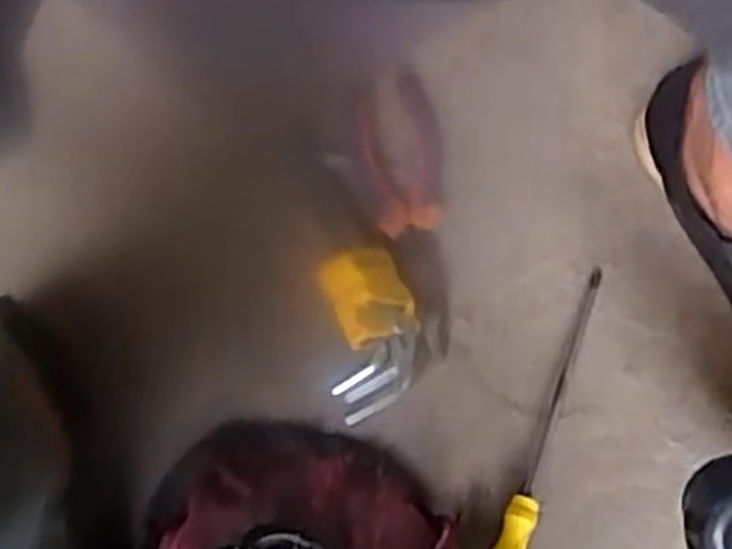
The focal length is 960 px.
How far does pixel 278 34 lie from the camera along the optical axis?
61.7 centimetres

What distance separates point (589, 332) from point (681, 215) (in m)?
0.09

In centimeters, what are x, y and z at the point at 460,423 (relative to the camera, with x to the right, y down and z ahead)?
(5.5, 8.5, 56.2)

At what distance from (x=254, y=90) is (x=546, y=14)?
0.702ft

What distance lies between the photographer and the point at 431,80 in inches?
25.27

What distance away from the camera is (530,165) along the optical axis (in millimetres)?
627

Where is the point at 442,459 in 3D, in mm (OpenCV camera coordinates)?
(43, 104, 553)

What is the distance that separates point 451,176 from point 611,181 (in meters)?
0.10

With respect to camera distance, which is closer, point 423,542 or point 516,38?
point 423,542

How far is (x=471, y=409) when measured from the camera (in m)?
0.57

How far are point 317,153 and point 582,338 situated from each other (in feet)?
0.67

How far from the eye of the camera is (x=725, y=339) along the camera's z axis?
0.58m

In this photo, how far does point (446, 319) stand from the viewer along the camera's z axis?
1.919ft

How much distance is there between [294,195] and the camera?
2.019 ft

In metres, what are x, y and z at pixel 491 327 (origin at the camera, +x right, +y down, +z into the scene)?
(0.076, 0.031, 0.585)

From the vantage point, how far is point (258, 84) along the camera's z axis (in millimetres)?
610

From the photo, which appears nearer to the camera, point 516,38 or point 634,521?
point 634,521

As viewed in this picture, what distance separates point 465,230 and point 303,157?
0.12 m

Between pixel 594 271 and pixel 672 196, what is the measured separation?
0.214 ft

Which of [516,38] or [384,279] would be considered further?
[516,38]

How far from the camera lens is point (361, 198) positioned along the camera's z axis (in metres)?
0.62
